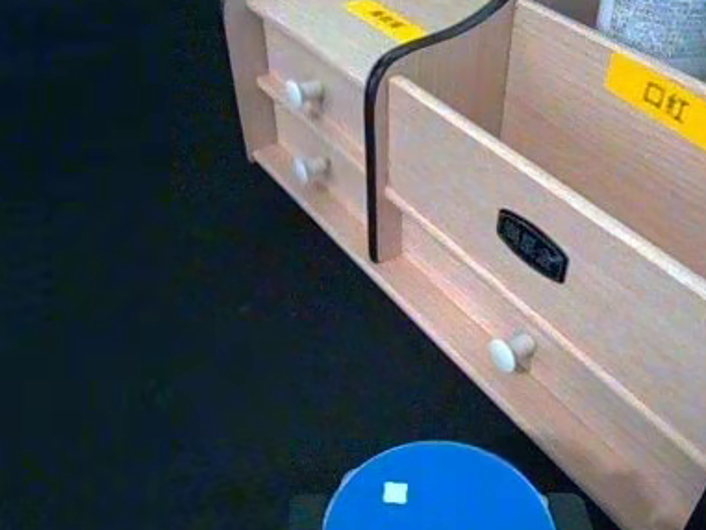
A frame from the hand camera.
In terms of depth, which comes first from the camera: the point at column 658, row 479 or the point at column 169, row 325? -> point at column 658, row 479
If I drew a straight line from the point at column 377, row 182 to the point at column 169, row 325, how long would it be in cm? Just the number. -> 10.2
Does the point at column 377, row 182 fall at a range of less than 40 cm from the camera? Answer yes or no. -> yes
From the viewpoint of this shot, is the point at column 660, row 162 under 60 cm away? Answer yes or no. -> yes
I'd like the distance from the camera to the point at column 277, row 410. Use cm. Just the number. -> 26.3
